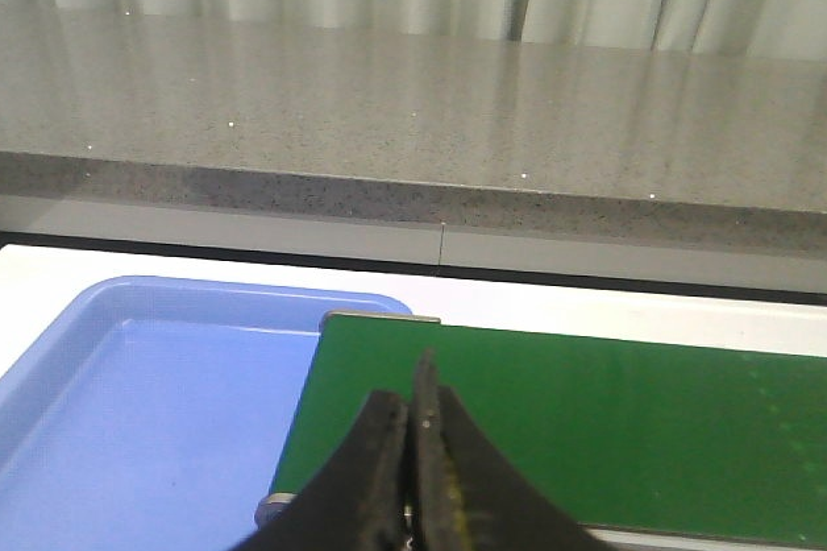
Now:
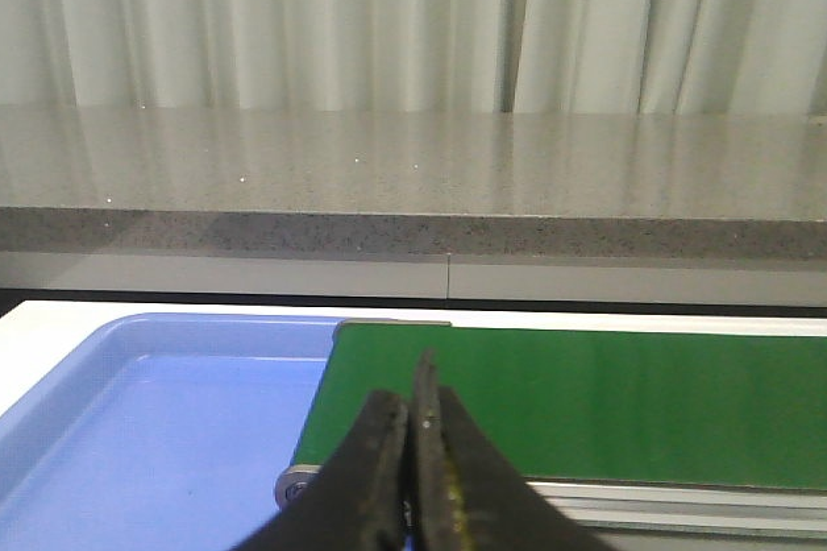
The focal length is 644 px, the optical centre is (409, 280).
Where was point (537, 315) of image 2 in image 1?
[529, 289]
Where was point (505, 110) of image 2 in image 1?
[512, 37]
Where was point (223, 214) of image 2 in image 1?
[210, 169]
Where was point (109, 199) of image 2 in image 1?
[90, 146]
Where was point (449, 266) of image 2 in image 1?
[443, 235]
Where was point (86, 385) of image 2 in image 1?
[70, 357]
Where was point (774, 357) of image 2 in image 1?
[760, 377]
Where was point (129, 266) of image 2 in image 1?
[113, 216]
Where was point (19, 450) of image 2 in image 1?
[4, 432]
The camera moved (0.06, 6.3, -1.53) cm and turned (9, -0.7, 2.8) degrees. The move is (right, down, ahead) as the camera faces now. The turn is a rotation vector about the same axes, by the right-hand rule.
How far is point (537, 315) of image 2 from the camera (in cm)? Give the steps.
Same point in image 1: (529, 289)
Lens distortion: small
Corrected for the turn = (529, 289) rotated by (-9, 0.7, -2.8) degrees = (542, 385)
Disparity in y = 385 - 315 = 70 px
Pixels from centre = 385 - 280 = 105 px
Depth = (focal length * move down - pixels from centre * move ahead) / disparity = (644 * 6.3 - 105 * (-1.53)) / 70 = (4057.2 - (-160.65)) / 70 = 4217.85 / 70 = 60.3 cm
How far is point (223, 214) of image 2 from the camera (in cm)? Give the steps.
Same point in image 1: (210, 169)
Lens distortion: small
Corrected for the turn = (210, 169) rotated by (-9, 0.7, -2.8) degrees = (219, 281)
Disparity in y = 281 - 214 = 67 px
Pixels from centre = 281 - 280 = 1 px
Depth = (focal length * move down - pixels from centre * move ahead) / disparity = (644 * 6.3 - 1 * (-1.53)) / 67 = (4057.2 - (-1.53)) / 67 = 4058.73 / 67 = 60.6 cm
